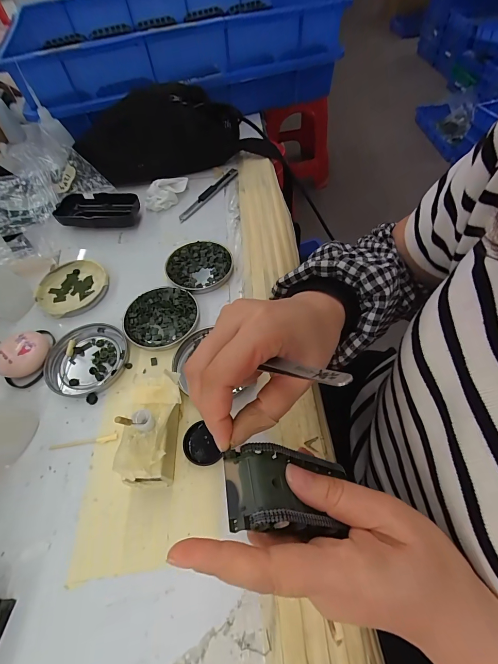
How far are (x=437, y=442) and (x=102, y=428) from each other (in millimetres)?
264

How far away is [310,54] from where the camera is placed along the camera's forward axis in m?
0.541

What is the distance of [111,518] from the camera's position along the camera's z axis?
23.7cm

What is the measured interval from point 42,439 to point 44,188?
0.358m

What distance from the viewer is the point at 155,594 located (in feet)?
0.686

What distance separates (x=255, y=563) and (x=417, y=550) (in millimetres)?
80

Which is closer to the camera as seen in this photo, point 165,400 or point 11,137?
point 165,400

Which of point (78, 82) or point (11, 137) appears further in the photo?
point (11, 137)

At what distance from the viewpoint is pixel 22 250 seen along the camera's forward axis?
399 millimetres

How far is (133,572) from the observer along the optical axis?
0.708 ft

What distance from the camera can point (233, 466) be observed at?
175 millimetres

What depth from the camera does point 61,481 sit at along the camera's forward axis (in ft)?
0.830

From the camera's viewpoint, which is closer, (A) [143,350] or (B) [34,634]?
(B) [34,634]

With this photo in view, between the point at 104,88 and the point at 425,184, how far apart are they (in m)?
2.144

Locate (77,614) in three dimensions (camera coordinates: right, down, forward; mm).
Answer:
(-114, 188, 206)

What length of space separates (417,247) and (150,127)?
410mm

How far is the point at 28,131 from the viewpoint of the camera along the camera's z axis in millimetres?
620

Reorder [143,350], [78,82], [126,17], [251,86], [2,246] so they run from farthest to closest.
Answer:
[126,17], [251,86], [78,82], [2,246], [143,350]

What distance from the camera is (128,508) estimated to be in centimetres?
24.0

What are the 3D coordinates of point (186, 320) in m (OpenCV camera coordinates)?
(-0.066, -0.012, 0.327)

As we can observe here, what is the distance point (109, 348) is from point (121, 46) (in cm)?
45.9

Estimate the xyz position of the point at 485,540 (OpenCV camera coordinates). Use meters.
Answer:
(0.126, 0.111, 0.164)

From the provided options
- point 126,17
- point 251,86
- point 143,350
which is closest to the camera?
point 143,350
